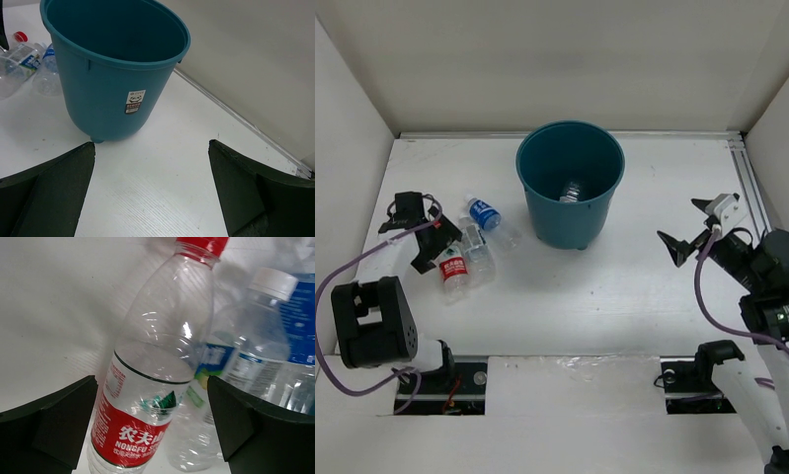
For the next grasp on the blue-label bottle located at (301, 321), shift left or shift right?
right
The gripper tips — how far from the white-cap bottle located at (260, 350)?
3.4 in
How far ahead of the fingertips is the blue-and-green-label bottle located at (212, 360), measured along the gripper's pointing direction?
0.4 in
Are you pointing at the blue-and-green-label bottle located at (212, 360) closely enough that the miss is under 0.9 in? (yes/no)
no
I need the approach-axis distance from the fingertips to the blue-label bottle located at (301, 321).
1.4 in
What depth would a depth sensor at the camera report for the red-label bottle located at (148, 405)?
5.5 in
